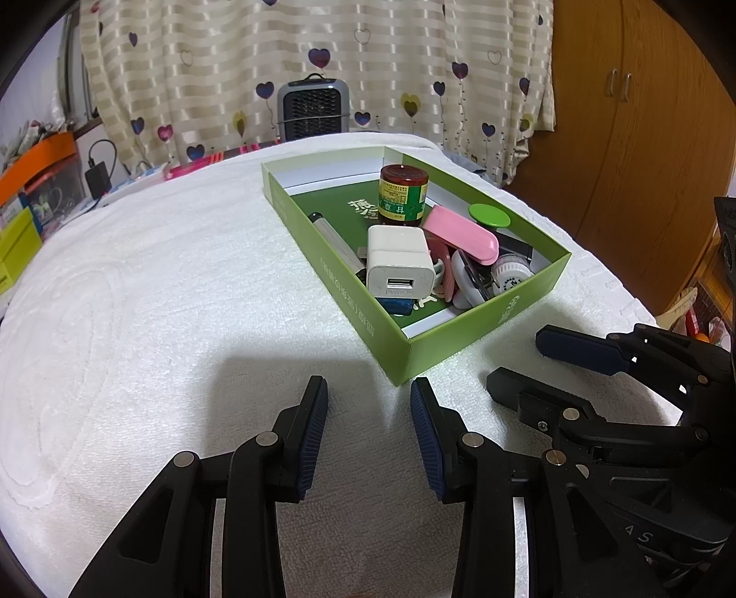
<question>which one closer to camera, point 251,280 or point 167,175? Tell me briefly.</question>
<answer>Comparing point 251,280 and point 167,175, the smaller distance from the camera belongs to point 251,280.</answer>
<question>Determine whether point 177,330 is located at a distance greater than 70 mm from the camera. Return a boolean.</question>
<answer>True</answer>
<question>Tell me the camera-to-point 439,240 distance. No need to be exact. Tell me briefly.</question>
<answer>The depth of point 439,240 is 163 mm.</answer>
